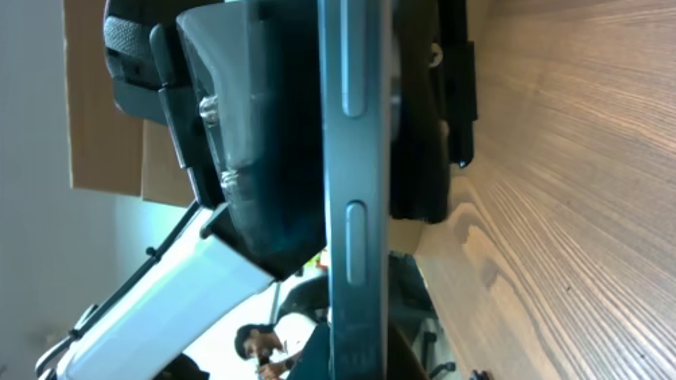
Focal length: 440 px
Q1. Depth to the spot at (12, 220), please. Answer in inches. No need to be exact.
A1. It's 109 inches away.

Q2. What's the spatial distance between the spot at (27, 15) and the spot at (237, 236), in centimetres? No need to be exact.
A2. Best guess: 297 centimetres.

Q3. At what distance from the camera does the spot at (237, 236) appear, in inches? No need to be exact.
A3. Close to 9 inches.

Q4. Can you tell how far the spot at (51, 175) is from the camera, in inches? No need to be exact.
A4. Roughly 108 inches from the viewpoint.

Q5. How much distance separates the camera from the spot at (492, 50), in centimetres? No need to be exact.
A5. Somewhere near 75 centimetres.

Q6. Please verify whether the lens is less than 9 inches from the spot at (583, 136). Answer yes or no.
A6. no

